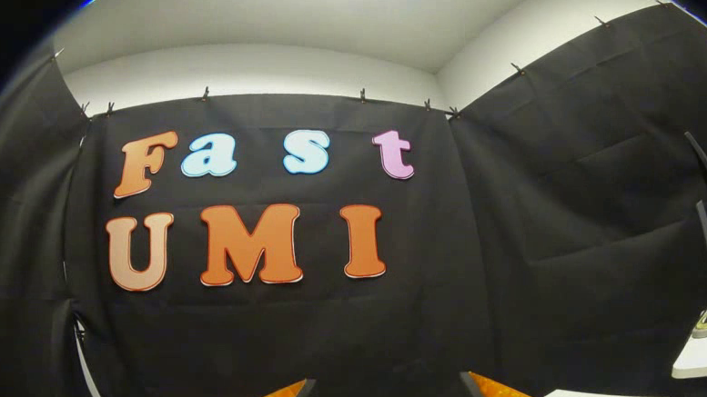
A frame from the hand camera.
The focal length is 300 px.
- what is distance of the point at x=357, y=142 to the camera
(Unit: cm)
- 155.1 cm
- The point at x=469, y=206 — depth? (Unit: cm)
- 150.2 cm
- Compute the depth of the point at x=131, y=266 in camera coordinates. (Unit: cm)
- 97.2 cm
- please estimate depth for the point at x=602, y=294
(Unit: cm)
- 76.8 cm
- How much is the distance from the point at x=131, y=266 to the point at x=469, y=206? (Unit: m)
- 1.657 m
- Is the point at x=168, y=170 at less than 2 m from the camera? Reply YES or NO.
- YES
